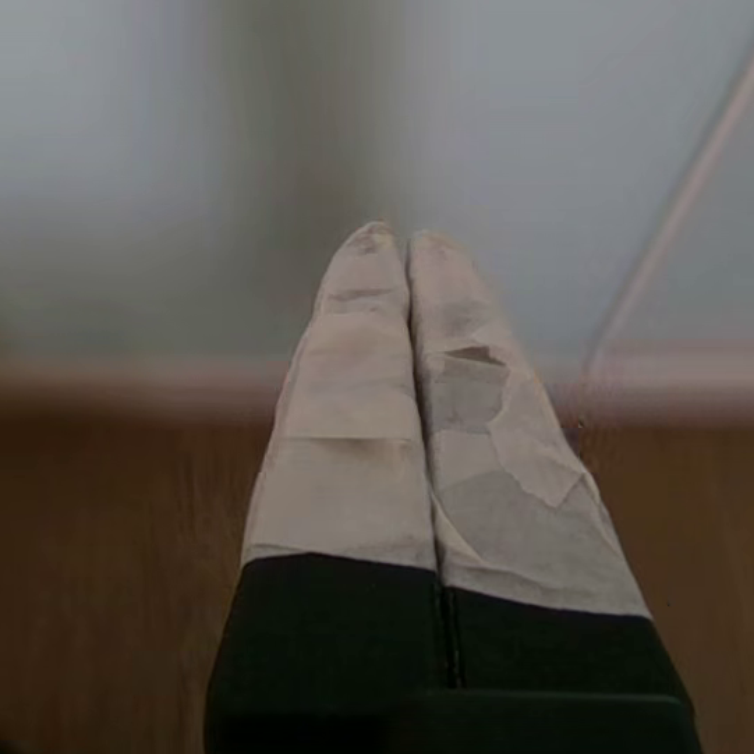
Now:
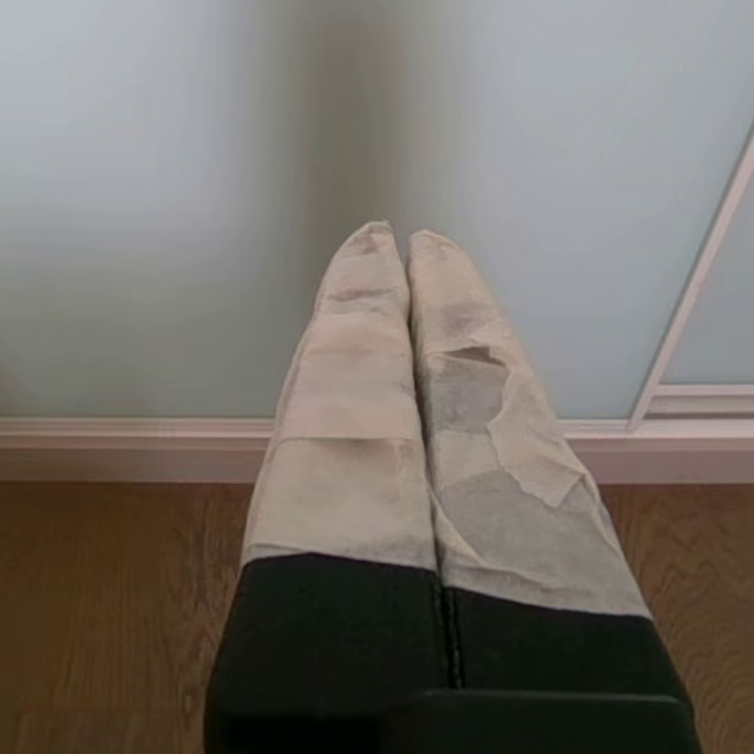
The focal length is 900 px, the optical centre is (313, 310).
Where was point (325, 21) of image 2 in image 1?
[307, 31]
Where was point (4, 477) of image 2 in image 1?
[2, 409]
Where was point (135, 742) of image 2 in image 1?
[132, 649]
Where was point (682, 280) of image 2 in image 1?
[633, 250]
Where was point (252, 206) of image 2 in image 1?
[236, 185]
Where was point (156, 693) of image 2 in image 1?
[149, 606]
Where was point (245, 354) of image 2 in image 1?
[228, 307]
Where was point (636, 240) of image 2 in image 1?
[592, 216]
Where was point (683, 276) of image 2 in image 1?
[635, 246]
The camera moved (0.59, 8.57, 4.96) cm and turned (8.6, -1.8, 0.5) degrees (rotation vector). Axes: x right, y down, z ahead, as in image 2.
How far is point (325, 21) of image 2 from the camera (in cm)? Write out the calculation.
Same point in image 1: (307, 31)
Lens distortion: small
Without the rotation = (307, 31) rotated by (-8.6, 1.8, -0.5) degrees = (333, 173)
Disparity in y = 173 - 21 = 152 px
Pixels from centre = 173 - 310 = -137 px
Depth = (focal length * move down - pixels from centre * move ahead) / disparity = (900 * 8.57 - (-137) * 4.96) / 152 = (7713 - (-679.52)) / 152 = 8392.52 / 152 = 55.2 cm
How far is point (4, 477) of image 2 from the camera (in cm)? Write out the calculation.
Same point in image 1: (2, 409)
Lens distortion: small
Without the rotation = (2, 409) rotated by (-8.6, 1.8, -0.5) degrees = (26, 550)
Disparity in y = 550 - 477 = 73 px
Pixels from centre = 550 - 310 = 240 px
Depth = (focal length * move down - pixels from centre * move ahead) / disparity = (900 * 8.57 - 240 * 4.96) / 73 = (7713 - 1190.4) / 73 = 6522.6 / 73 = 89.4 cm
